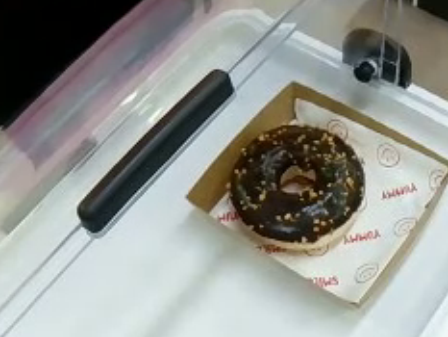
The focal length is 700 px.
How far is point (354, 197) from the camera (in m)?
0.47
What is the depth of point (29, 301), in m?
0.28
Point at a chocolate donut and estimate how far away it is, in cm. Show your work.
Location: (298, 180)
Edges: (243, 154), (350, 219)
Apparent size = √((350 − 243)² + (219 − 154)²) = 125 px
True size ≈ 8.9 cm
Distance = focal length × true size / apparent size = 700 × 8.9 / 125 = 49.8 cm
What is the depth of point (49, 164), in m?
0.31
